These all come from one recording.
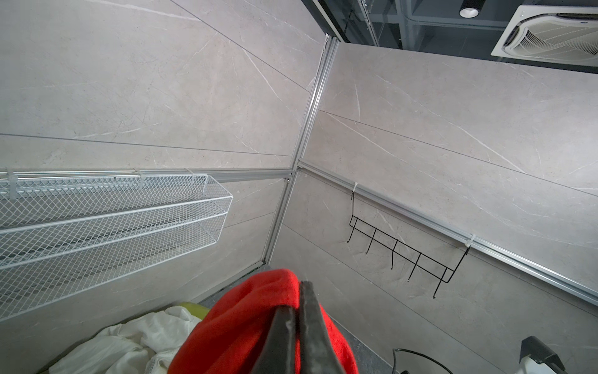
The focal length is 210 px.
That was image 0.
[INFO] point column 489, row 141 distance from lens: 59.9 centimetres
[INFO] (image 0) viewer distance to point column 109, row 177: 37.3 centimetres
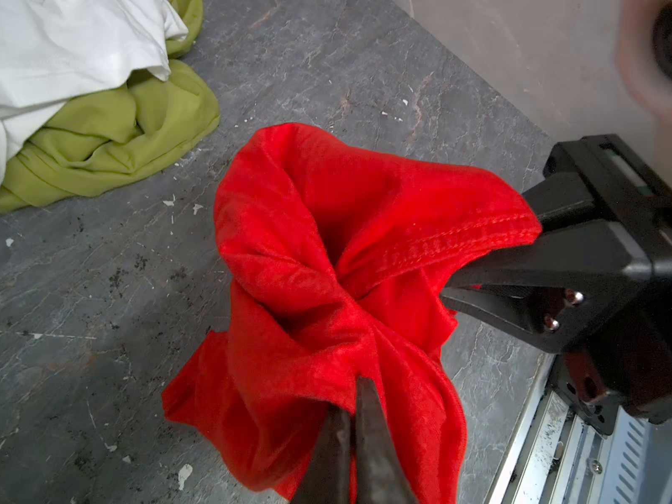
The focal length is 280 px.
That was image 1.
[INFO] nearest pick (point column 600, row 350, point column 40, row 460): point column 600, row 350
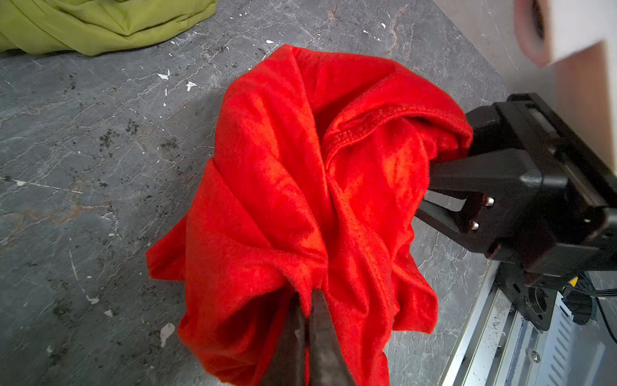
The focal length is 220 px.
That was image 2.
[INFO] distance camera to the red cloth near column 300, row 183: 11.3 centimetres
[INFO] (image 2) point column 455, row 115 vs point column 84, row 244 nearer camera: point column 455, row 115
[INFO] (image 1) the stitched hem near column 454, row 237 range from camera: 10.1 centimetres
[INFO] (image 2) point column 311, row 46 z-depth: 28.6 centimetres
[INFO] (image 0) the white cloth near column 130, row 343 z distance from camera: 44.3 centimetres
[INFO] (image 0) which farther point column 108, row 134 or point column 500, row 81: point column 500, row 81
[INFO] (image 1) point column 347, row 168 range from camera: 12.0 centimetres
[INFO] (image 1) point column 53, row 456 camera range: 20.1 centimetres
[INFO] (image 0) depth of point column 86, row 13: 29.7 centimetres
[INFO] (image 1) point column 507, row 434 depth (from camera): 26.0 centimetres
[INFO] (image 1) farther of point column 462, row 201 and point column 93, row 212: point column 93, row 212
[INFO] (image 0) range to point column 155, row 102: 40.9 centimetres
